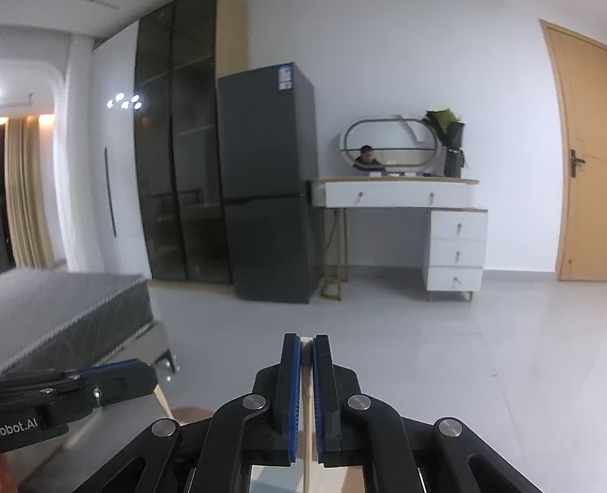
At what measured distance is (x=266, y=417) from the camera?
0.071 meters

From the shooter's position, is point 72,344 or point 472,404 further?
point 472,404

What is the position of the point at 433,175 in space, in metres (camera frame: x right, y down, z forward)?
(0.821, -0.464, 1.708)

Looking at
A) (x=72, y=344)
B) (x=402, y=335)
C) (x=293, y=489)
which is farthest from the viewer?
(x=402, y=335)

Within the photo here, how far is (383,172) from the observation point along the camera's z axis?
5.919 feet

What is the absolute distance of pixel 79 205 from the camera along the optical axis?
199.8cm

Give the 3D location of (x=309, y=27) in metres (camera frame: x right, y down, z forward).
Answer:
(0.041, -1.617, 1.724)

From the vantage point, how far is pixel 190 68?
1596 mm

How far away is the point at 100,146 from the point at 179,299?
1515 mm

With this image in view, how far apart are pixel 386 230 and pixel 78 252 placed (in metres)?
2.538

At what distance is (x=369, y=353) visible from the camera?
118.9cm

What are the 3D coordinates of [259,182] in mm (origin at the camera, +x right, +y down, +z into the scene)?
(-240, -351, 1571)

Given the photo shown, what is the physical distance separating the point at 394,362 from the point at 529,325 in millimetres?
836

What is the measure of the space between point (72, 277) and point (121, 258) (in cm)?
118.1

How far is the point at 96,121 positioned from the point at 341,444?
2.846 m

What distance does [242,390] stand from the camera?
994 millimetres

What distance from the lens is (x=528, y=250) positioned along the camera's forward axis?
1699mm

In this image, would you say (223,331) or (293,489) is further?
(223,331)

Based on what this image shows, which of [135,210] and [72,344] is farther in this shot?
[135,210]

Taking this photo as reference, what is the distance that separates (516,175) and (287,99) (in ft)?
5.170

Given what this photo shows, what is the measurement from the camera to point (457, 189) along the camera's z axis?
135.9 centimetres

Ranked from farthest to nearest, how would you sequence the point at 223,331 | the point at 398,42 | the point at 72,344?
the point at 398,42 → the point at 223,331 → the point at 72,344

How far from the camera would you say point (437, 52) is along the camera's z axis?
1540mm
